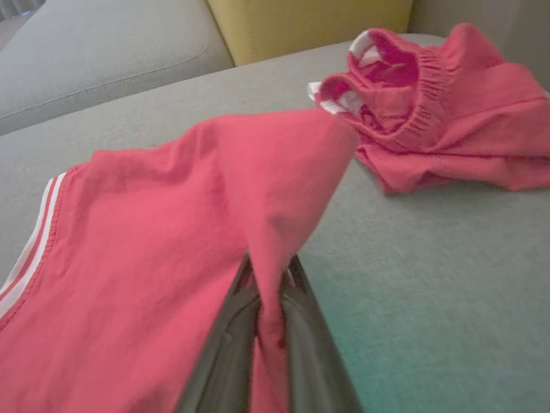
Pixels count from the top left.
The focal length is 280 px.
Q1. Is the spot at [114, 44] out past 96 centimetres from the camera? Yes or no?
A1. No.

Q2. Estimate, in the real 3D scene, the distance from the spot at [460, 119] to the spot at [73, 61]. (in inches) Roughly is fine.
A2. My estimate is 25 inches.

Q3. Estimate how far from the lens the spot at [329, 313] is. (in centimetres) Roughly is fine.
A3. 15 centimetres, roughly.

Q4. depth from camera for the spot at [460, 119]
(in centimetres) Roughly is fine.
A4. Close to 18 centimetres.

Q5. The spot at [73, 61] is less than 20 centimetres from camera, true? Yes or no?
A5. No.

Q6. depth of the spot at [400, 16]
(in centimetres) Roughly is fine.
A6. Its depth is about 50 centimetres.

